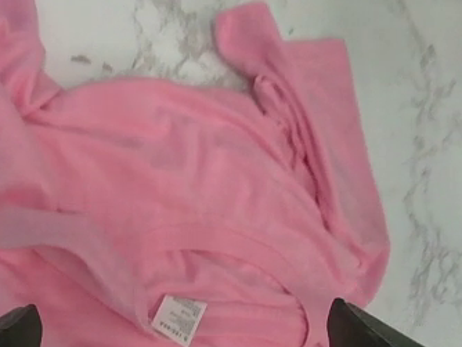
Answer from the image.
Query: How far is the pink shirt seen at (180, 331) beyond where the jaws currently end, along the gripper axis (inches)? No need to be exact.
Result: Something like 5 inches.
